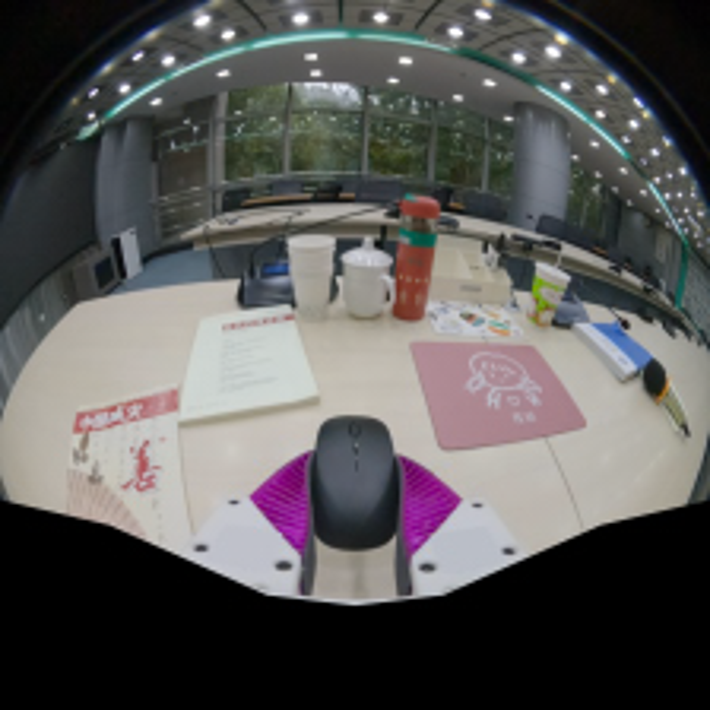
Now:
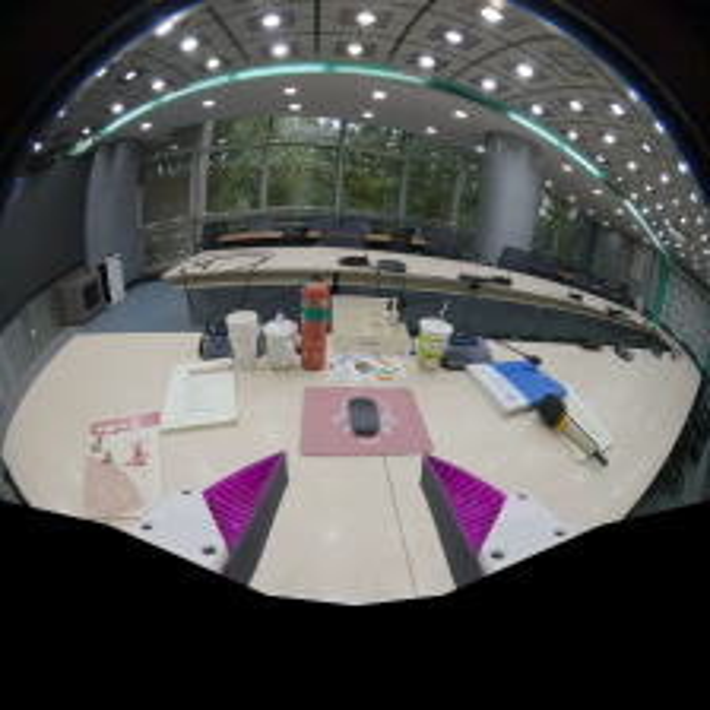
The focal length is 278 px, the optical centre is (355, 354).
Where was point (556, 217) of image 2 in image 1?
[580, 191]
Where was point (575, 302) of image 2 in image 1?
[616, 275]
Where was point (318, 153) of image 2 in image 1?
[339, 122]
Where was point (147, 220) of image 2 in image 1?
[162, 192]
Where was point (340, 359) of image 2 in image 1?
[440, 308]
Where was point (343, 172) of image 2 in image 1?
[368, 137]
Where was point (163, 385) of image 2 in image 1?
[184, 347]
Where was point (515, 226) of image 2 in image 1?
[549, 195]
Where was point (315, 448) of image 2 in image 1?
[458, 435]
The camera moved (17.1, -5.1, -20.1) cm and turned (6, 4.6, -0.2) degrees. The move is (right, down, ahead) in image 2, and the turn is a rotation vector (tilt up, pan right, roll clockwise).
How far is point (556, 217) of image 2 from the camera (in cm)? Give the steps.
In image 1: (580, 191)
Lens distortion: too large to triangulate
Depth ≈ 526.9 cm
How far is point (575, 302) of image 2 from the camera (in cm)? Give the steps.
In image 1: (616, 275)
Lens distortion: too large to triangulate
Depth ≈ 208.6 cm
